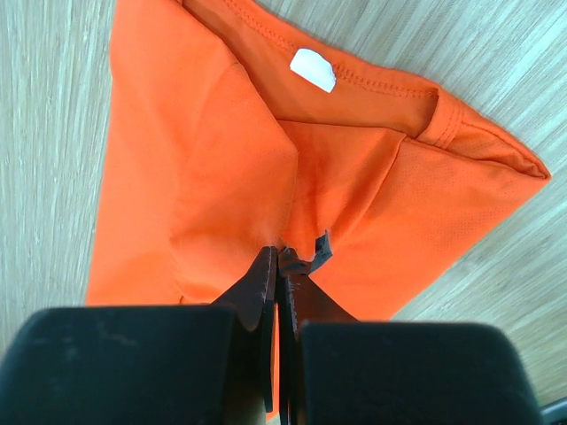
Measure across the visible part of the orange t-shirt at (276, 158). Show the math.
Physical size: about 28.2 cm
Edge pixels: (107, 149), (549, 173)
Size in pixels = sqrt((549 - 107)^2 + (173 - 149)^2) = 443 px
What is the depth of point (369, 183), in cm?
20.0
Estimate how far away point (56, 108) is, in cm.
27.5
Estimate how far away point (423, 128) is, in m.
0.18
